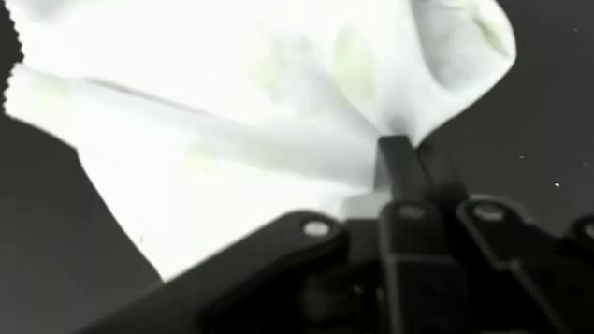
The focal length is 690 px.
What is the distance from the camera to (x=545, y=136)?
0.477m

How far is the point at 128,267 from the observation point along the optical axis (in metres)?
0.531

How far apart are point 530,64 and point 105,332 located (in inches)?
16.01

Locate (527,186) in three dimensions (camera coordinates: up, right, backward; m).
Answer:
(-0.014, 0.165, -0.498)

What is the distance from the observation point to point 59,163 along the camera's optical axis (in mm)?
483

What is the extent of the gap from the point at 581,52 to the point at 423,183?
0.350m

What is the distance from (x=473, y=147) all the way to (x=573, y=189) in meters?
0.084

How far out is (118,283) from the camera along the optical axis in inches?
21.26

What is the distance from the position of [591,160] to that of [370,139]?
355mm

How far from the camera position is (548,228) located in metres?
0.518

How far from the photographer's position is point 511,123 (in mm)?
472

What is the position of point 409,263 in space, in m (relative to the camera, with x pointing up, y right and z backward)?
(-0.014, 0.017, -0.106)

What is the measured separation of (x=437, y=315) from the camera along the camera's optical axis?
0.094 meters

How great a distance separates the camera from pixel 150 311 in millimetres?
99

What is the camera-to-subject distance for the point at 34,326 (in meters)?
0.562

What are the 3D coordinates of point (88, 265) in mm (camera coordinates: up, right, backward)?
(-74, -159, -530)
